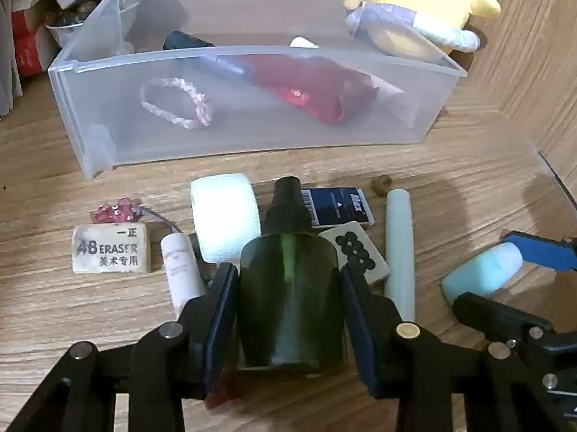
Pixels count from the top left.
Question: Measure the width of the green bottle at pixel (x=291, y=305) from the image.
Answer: Something like 3.5 cm.

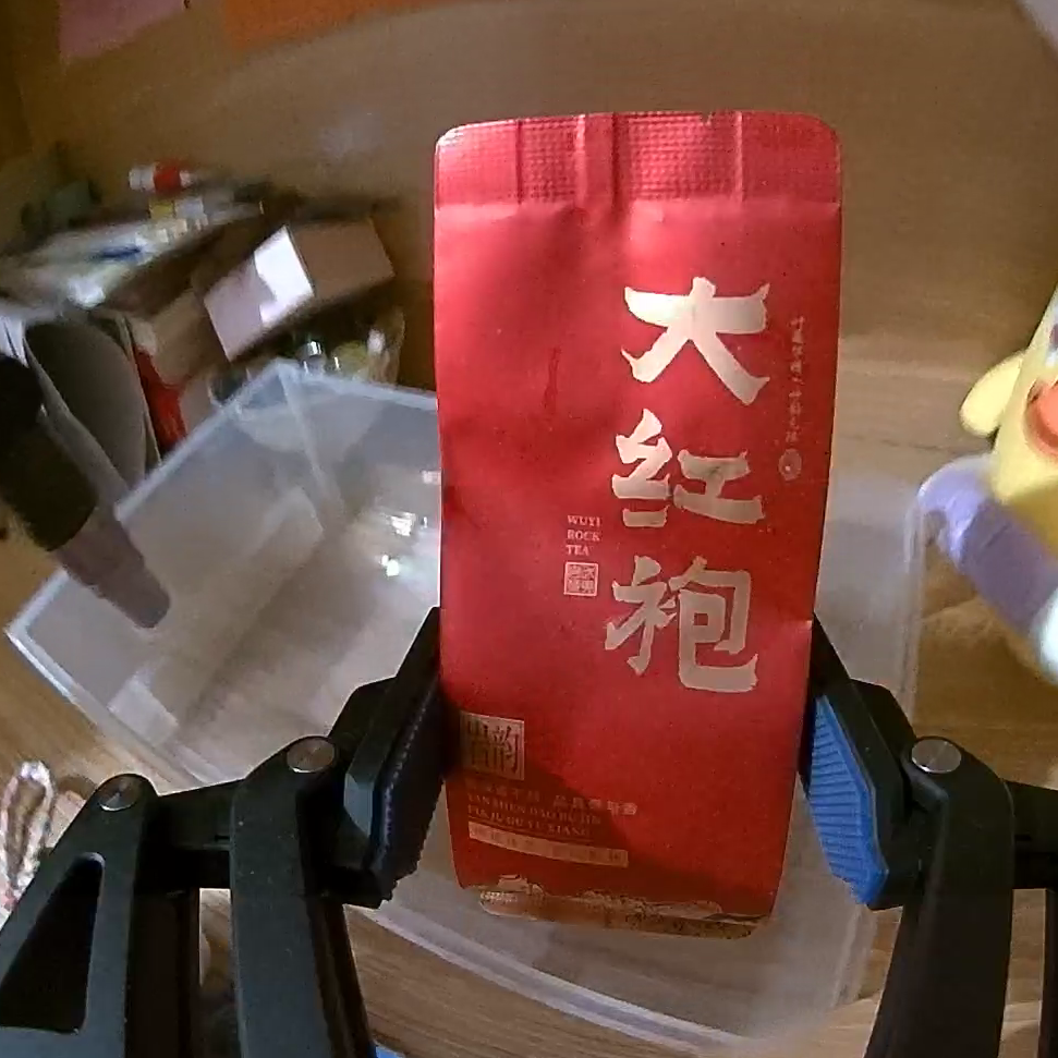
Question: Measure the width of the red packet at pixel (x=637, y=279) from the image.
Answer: Something like 5.0 cm.

